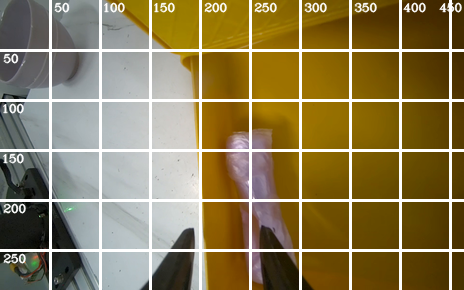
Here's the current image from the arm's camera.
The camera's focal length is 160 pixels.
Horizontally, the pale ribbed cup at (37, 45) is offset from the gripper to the left.
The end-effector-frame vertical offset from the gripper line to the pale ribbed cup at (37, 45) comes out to 10.3 cm up.
